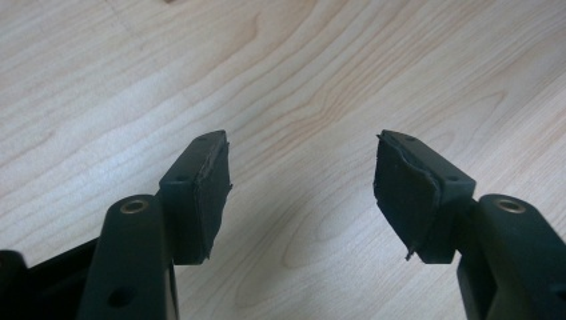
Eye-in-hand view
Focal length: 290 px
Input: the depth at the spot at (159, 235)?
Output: 64 mm
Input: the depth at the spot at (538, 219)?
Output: 65 mm
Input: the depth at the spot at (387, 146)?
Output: 97 mm
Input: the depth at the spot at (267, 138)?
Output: 163 mm
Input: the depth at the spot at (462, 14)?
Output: 197 mm
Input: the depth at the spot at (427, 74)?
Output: 183 mm
